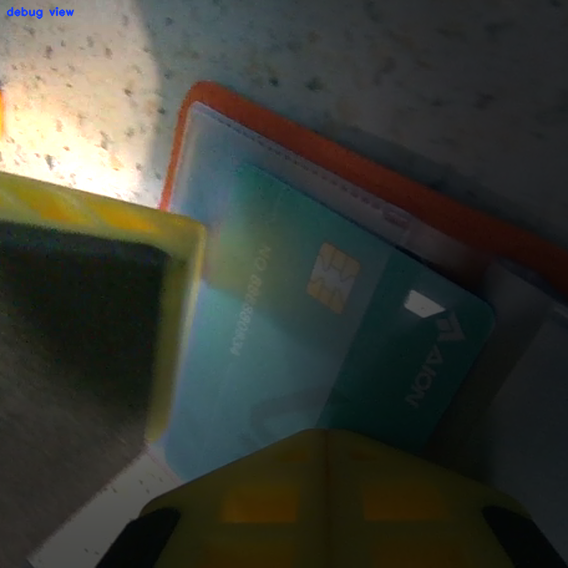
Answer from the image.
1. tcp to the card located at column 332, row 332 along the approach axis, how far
0.2 inches
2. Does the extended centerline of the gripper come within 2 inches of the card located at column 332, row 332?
yes
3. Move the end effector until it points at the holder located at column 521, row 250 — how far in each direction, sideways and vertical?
right by 1.1 inches, then up by 1.7 inches
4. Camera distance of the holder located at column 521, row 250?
2.8 inches
